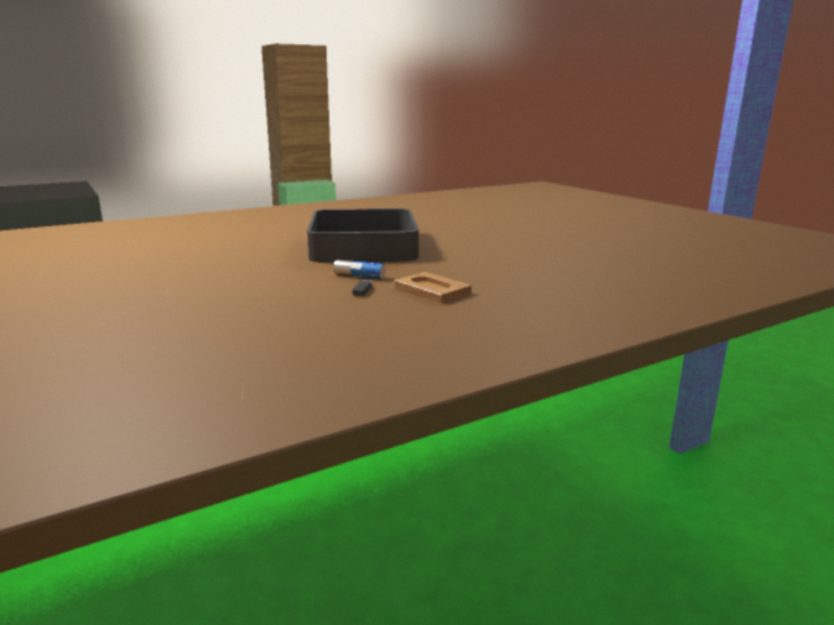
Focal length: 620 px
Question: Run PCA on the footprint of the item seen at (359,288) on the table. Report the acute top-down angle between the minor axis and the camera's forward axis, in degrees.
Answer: Around 79 degrees.

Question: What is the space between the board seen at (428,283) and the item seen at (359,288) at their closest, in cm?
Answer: Around 3 cm.

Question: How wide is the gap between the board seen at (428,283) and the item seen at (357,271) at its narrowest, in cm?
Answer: Around 4 cm.

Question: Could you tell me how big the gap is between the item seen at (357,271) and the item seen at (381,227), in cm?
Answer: Around 5 cm.

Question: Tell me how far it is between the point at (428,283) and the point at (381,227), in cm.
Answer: Around 33 cm.

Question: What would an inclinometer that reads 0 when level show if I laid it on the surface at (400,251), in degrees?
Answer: Around 90 degrees.

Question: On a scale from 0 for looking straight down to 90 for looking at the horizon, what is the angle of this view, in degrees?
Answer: Around 70 degrees.

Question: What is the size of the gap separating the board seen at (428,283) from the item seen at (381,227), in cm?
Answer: Around 10 cm.

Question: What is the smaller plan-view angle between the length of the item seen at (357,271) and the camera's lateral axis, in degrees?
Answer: Around 19 degrees.

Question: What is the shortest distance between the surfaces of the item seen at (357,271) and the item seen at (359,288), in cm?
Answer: Around 2 cm.

